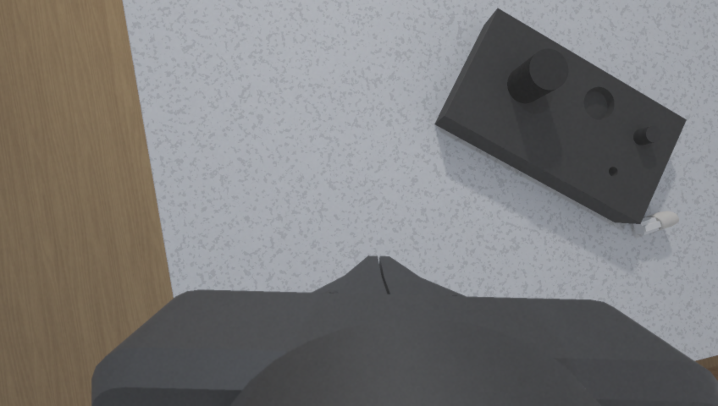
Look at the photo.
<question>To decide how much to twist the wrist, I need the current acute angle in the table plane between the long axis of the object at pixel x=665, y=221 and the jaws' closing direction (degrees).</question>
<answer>18°</answer>
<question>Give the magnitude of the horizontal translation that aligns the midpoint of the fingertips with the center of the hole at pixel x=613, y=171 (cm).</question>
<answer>22 cm</answer>
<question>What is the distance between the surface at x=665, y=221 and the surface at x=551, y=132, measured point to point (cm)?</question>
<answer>13 cm</answer>
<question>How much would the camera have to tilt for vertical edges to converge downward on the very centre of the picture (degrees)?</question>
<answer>5°</answer>
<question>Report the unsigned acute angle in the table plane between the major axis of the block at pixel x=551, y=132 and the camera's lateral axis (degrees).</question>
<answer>27°</answer>
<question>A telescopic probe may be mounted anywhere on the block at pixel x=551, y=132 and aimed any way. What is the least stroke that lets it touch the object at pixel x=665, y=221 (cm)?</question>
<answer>1 cm</answer>
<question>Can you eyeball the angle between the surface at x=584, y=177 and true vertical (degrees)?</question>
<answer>90°</answer>
